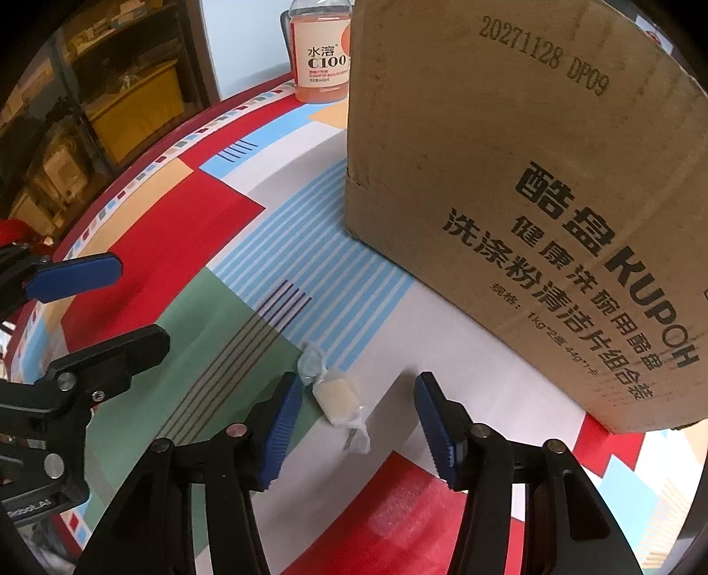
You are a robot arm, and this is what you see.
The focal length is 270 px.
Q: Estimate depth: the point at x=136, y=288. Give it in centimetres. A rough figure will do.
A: Maybe 14 centimetres.
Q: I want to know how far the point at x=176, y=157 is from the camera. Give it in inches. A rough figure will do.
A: 8 inches from the camera.
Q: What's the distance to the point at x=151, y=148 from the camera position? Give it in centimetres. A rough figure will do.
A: About 21 centimetres from the camera.
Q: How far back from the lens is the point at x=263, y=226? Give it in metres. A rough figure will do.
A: 0.16 metres or so.
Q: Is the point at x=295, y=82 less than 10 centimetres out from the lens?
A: no
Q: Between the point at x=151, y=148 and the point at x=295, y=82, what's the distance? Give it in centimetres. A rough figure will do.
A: Roughly 18 centimetres in a straight line.
